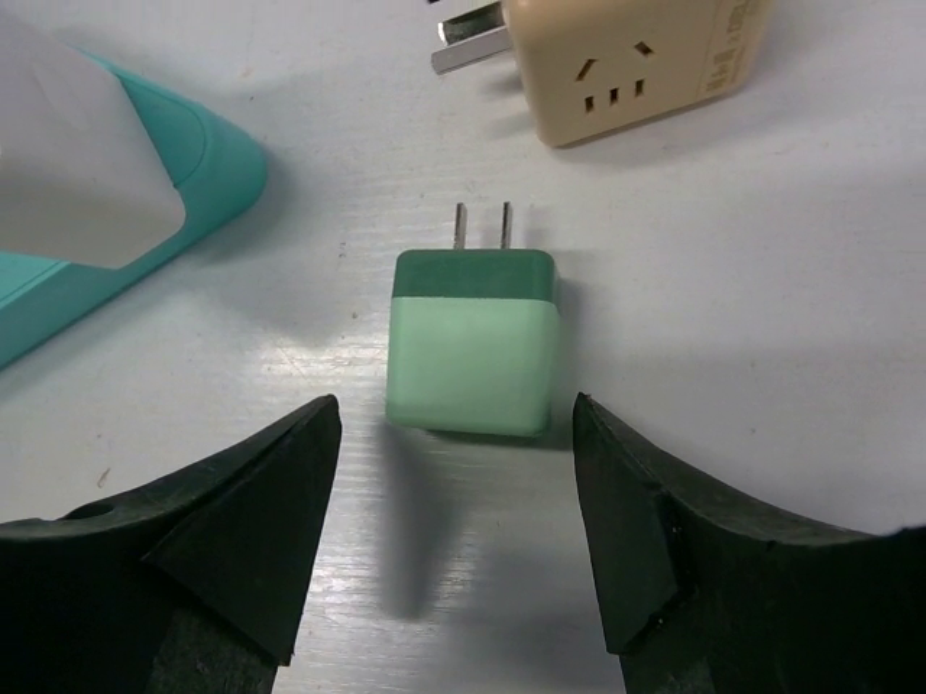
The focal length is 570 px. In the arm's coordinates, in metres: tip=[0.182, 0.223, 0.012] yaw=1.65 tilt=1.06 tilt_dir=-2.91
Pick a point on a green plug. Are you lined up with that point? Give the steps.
Green plug: at (473, 328)
Where the gripper would land if lowered straight down: (454, 414)
Offset right in the picture ≈ 0.010 m
Offset up in the picture ≈ 0.019 m
Picture right, in the arm's axes = (cos(yaw), sin(yaw)) = (cos(1.65), sin(1.65)) = (-0.079, 0.997)
Picture up, in the arm's axes = (-sin(yaw), cos(yaw)) = (-0.997, -0.079)
Move = offset right · picture right + offset up · picture up = 0.010 · (-0.079, 0.997) + 0.019 · (-0.997, -0.079) = (-0.020, 0.008) m
New position = tip + move = (0.182, 0.223) + (-0.020, 0.008) = (0.162, 0.231) m
Length of the move = √((-0.020)² + 0.008²) = 0.022 m
Lined up (within 0.02 m)? 0.022 ≥ 0.02, so no
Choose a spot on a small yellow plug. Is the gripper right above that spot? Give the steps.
Small yellow plug: at (605, 65)
Where the gripper would land if lowered straight down: (454, 414)
Offset right in the picture ≈ 0.042 m
Offset up in the picture ≈ 0.079 m
Picture right, in the arm's axes = (cos(yaw), sin(yaw)) = (cos(1.65), sin(1.65)) = (-0.079, 0.997)
Picture up, in the arm's axes = (-sin(yaw), cos(yaw)) = (-0.997, -0.079)
Move = offset right · picture right + offset up · picture up = 0.042 · (-0.079, 0.997) + 0.079 · (-0.997, -0.079) = (-0.082, 0.036) m
New position = tip + move = (0.182, 0.223) + (-0.082, 0.036) = (0.100, 0.259) m
Length of the move = √((-0.082)² + 0.036²) = 0.090 m
Lined up (within 0.02 m)? 0.090 ≥ 0.02, so no
